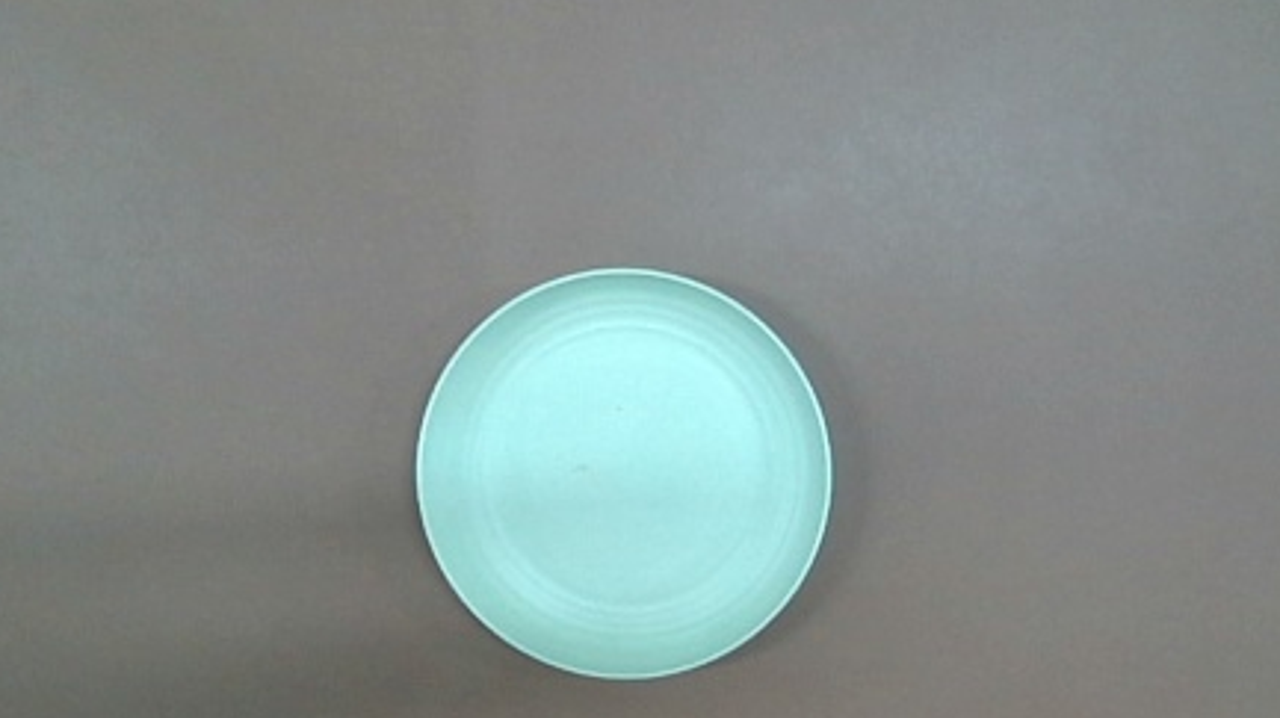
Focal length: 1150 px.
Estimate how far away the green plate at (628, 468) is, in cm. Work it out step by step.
Actual size ≈ 22.4 cm
Edge pixels: (418, 474), (829, 474)
Size in pixels = 829 − 418 = 411 px
Distance from the camera = focal length × actual size ÷ size in pixels = 1150 × 22.4 ÷ 411 = 62.7 cm
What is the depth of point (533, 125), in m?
0.617
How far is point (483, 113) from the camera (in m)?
0.616
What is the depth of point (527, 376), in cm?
62.9
